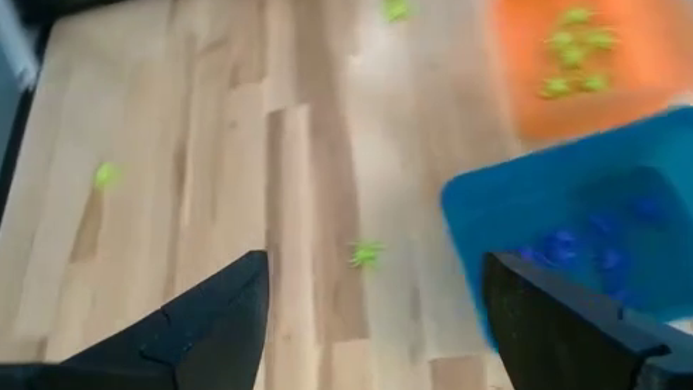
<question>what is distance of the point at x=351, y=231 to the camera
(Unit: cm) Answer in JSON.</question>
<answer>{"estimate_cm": 39.6}</answer>
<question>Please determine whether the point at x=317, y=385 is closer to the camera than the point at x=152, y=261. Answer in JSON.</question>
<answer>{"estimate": true}</answer>
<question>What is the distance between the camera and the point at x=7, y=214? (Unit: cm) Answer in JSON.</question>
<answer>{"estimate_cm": 49.9}</answer>
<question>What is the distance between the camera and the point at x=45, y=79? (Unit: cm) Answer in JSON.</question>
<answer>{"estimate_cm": 57.1}</answer>
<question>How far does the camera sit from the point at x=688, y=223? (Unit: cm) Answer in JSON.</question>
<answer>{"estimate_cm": 33.3}</answer>
